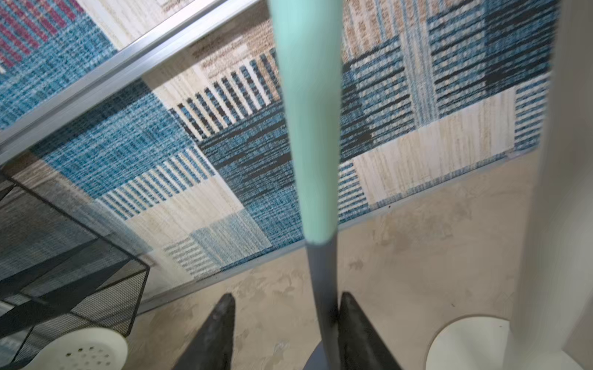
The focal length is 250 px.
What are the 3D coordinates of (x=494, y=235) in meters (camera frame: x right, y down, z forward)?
(0.273, 0.064, 0.359)

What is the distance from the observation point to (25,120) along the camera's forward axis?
0.284 m

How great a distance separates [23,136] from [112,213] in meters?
0.176

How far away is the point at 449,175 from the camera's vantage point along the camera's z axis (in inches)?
18.11

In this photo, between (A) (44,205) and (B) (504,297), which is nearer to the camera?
(B) (504,297)

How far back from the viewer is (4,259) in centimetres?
47.2

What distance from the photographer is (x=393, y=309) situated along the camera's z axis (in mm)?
352

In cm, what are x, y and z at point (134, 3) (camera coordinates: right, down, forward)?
(-18.1, -18.9, 25.8)

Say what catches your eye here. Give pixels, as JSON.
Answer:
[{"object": "pole", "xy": [557, 180]}, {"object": "teal handle", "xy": [310, 103]}]

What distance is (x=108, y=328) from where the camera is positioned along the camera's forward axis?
0.376 meters

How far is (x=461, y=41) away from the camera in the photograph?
1.089 ft

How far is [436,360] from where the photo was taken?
0.973 feet

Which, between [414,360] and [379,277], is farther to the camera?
[379,277]

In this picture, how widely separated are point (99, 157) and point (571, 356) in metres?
0.614

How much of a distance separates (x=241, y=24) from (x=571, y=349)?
472mm

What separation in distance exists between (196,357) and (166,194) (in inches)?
16.35

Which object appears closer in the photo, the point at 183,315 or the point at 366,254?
the point at 366,254

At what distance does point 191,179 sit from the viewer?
0.415 m
